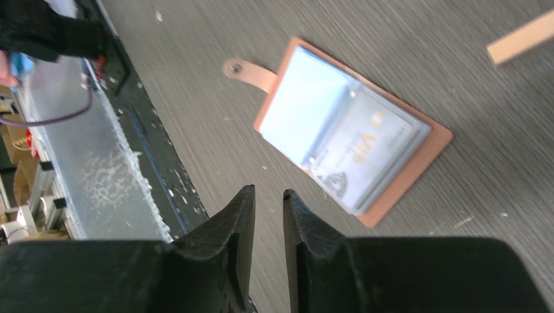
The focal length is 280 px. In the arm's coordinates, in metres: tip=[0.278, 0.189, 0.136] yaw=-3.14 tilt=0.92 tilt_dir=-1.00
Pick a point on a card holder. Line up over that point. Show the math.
Card holder: at (243, 71)
Where the gripper would land: (346, 166)
Gap right in the image ≈ -0.112 m
Gap up in the image ≈ 0.089 m
Image right, in the arm's axes = (cos(yaw), sin(yaw)) = (cos(-3.14), sin(-3.14)) = (-1.000, -0.002)
Image up, in the arm's axes = (-sin(yaw), cos(yaw)) = (0.002, -1.000)
Move = gap right × image right + gap up × image up = -0.112 × (-1.000, -0.002) + 0.089 × (0.002, -1.000) = (0.112, -0.089) m
Goal = tip + move = (0.278, 0.189) + (0.112, -0.089) = (0.390, 0.100) m
Distance to move = √(0.112² + (-0.089)²) = 0.143 m
Lined up before moving (within 0.02 m)? 0.143 ≥ 0.02, so no
